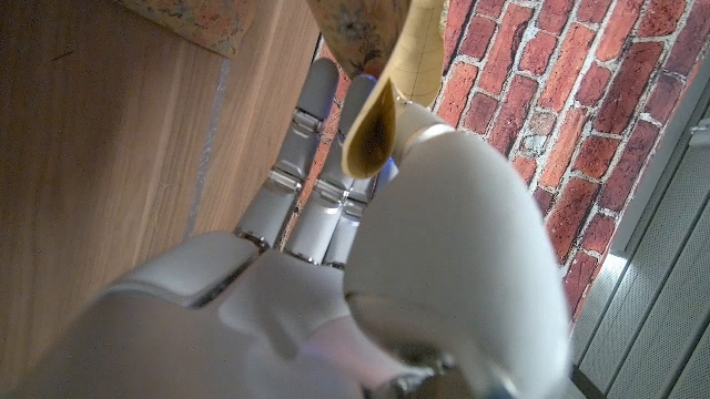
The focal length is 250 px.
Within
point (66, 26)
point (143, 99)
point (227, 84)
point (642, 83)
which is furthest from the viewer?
point (642, 83)

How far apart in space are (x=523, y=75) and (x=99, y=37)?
2.415 feet

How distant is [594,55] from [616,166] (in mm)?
237

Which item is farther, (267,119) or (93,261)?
(267,119)

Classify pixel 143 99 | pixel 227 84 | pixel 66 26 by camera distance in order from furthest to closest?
pixel 227 84 → pixel 143 99 → pixel 66 26

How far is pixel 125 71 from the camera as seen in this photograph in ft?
0.969

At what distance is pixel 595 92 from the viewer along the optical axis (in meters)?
0.563

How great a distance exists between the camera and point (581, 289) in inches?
22.12

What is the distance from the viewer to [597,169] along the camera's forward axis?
0.554m

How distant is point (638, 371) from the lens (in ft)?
3.619

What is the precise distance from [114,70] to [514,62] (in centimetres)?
72.3

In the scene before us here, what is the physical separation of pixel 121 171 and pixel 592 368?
1952 millimetres

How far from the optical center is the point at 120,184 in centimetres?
33.0

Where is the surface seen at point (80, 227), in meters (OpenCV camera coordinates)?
(-0.345, 0.022, 0.305)

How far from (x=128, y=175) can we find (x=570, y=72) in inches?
33.91

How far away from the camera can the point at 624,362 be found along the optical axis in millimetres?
1179

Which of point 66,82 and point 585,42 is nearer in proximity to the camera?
point 66,82

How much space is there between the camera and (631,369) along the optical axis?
1133 mm

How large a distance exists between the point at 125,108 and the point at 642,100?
92.4cm

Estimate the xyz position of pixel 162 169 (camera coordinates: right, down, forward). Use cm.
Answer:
(-30.2, -5.5, 37.7)

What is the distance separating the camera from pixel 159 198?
38.8 centimetres

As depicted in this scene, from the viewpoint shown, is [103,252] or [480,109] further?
[480,109]

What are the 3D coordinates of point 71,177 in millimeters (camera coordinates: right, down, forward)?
(-329, -32, 282)
